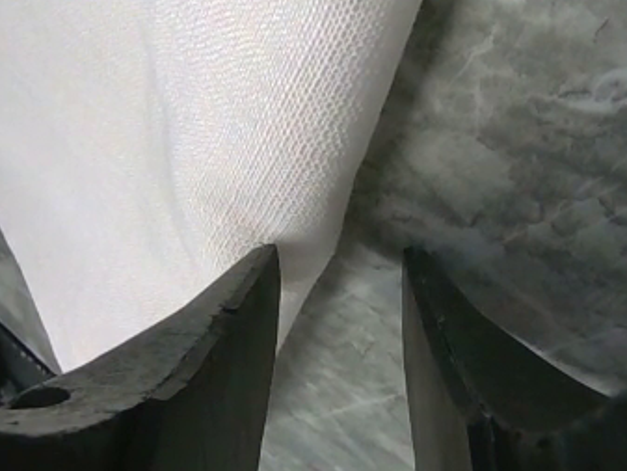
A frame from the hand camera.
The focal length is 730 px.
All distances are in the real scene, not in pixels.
The distance separating pixel <125, 278> and pixel <67, 419> is roughly 164 mm.
From the look of it, pixel <363, 170> is 145 mm from the camera.
From the lens, pixel <105, 62> is about 174 mm away.
In the comparison between pixel <67, 419> and pixel <428, 226>, the closer to the camera is pixel <67, 419>.
The z-distance from the camera to pixel <544, 248> is 126 mm.
Between pixel <594, 205> and pixel <125, 278>, the one that lies farther from the camera is pixel <125, 278>.
